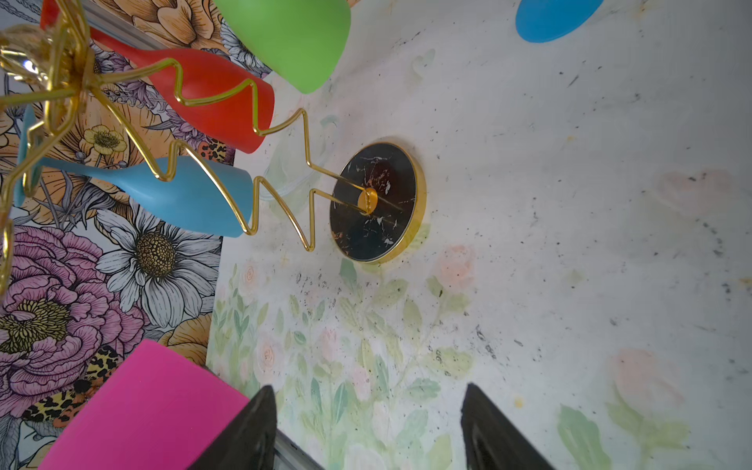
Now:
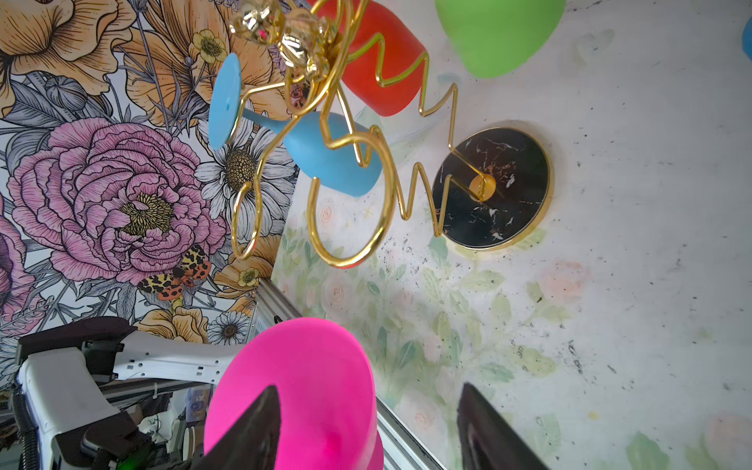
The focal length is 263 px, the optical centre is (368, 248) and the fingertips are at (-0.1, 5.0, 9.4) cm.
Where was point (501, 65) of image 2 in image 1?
[316, 74]
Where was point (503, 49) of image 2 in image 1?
[310, 58]
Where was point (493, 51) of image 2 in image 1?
[299, 62]
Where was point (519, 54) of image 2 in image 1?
[327, 59]
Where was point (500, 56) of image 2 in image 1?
[311, 65]
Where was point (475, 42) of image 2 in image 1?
[278, 56]
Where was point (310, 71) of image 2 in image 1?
[43, 81]
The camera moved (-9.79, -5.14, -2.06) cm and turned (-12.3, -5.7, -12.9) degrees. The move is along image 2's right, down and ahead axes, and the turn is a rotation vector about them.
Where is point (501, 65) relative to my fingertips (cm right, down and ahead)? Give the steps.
In image 1: (316, 74)
Lens distortion: small
Corrected for the turn = (316, 74) rotated by (12.3, 5.7, 12.9) degrees = (390, -26)
Parallax in x = 390 - 501 = -111 px
Pixels from centre = 390 - 368 = 22 px
Depth = (focal length × move right - pixels from centre × move ahead) / parallax = (263 × (-9.79) - 22 × (-2.06)) / (-111) = (-2574.77 - (-45.32)) / (-111) = -2529.45 / (-111) = 22.8 cm
Right of the camera ≈ 11.5 cm
Down from the camera ≈ -14.9 cm
Offset = (right, down, depth) - fingertips = (11.5, -14.9, 22.8) - (-0.1, 5.0, 9.4) = (11.6, -19.9, 13.4) cm
Between the fingers? no
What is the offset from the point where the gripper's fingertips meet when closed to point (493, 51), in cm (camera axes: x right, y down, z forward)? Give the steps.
In image 1: (299, 62)
Lens distortion: small
Corrected for the turn = (299, 62) rotated by (12.3, 5.7, 12.9) degrees = (373, -46)
Parallax in x = 373 - 493 = -120 px
Pixels from centre = 373 - 368 = 5 px
Depth = (focal length × move right - pixels from centre × move ahead) / parallax = (263 × (-9.79) - 5 × (-2.06)) / (-120) = (-2574.77 - (-10.3)) / (-120) = -2564.47 / (-120) = 21.4 cm
Right of the camera ≈ 10.1 cm
Down from the camera ≈ -15.0 cm
Offset = (right, down, depth) - fingertips = (10.1, -15.0, 21.4) - (-0.1, 5.0, 9.4) = (10.2, -20.0, 12.0) cm
Between the fingers? no
